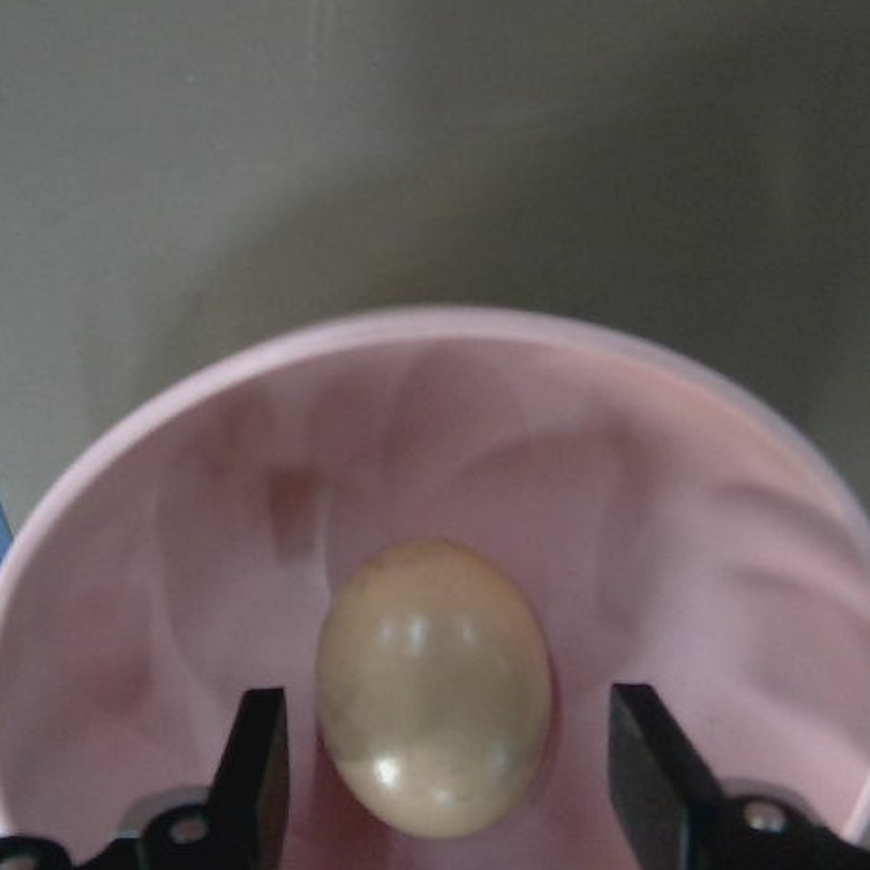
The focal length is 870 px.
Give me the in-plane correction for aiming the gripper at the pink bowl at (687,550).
Right by 4.2 cm, up by 3.6 cm

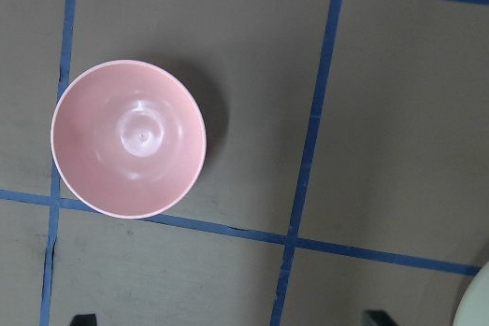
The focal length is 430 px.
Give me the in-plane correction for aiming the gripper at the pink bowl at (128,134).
Left by 7.4 cm, up by 6.3 cm

